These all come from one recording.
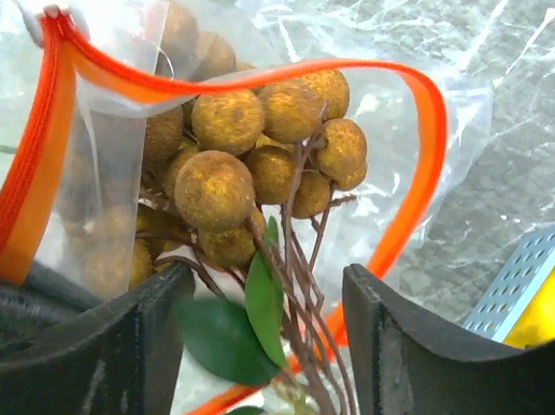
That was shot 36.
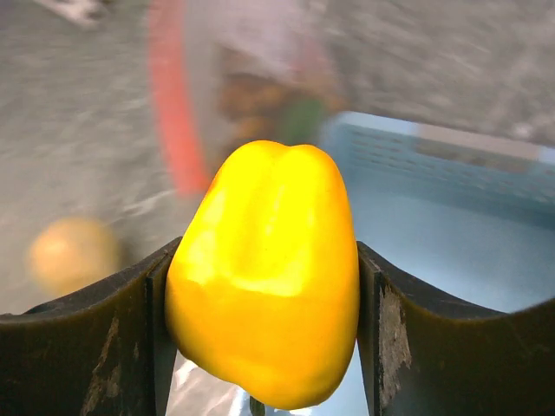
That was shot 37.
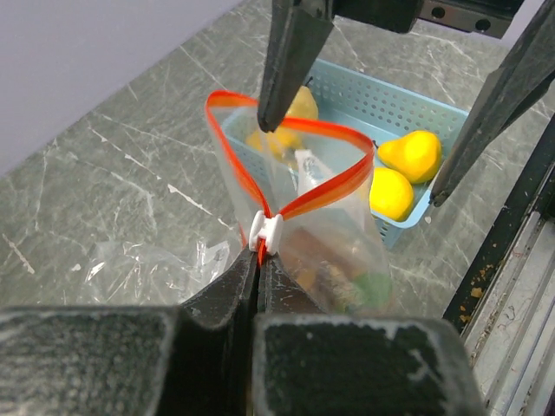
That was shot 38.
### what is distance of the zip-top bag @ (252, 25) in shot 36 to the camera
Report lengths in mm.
374 millimetres.

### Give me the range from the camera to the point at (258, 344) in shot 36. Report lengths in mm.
It's roughly 128 millimetres from the lens.

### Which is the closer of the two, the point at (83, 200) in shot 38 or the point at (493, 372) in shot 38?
The point at (493, 372) in shot 38 sits closer.

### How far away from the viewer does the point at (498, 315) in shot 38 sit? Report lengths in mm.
Around 394 millimetres.

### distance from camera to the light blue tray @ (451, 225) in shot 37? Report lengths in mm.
The depth is 301 millimetres.

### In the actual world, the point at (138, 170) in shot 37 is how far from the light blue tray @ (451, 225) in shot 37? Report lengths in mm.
It comes to 341 millimetres.

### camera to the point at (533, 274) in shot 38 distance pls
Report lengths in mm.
That's 414 millimetres.

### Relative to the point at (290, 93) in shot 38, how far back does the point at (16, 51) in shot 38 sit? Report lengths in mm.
The point at (16, 51) in shot 38 is 377 millimetres farther back.

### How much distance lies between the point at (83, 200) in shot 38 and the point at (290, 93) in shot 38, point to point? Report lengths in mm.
515 millimetres or so.

